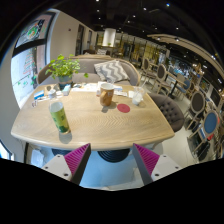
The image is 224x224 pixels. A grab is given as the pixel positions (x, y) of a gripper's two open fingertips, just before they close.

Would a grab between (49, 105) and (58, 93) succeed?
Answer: Yes

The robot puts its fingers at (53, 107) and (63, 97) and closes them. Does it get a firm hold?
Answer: No

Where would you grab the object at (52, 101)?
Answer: [[46, 99], [60, 99]]

